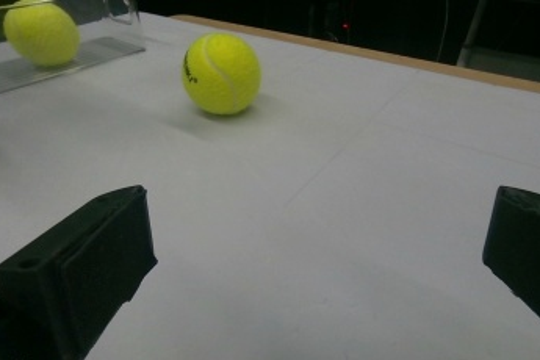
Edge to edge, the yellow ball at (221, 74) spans 6.0 centimetres.
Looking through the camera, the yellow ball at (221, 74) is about 25.8 centimetres away.
